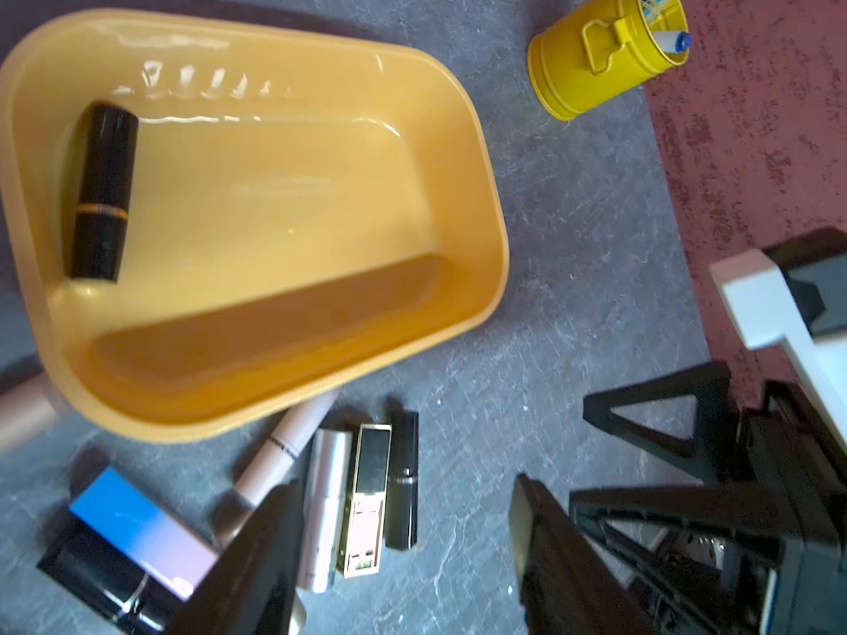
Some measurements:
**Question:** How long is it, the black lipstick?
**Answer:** 0.079m

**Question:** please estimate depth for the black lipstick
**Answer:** 0.197m

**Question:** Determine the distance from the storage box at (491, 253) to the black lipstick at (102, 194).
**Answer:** 0.220m

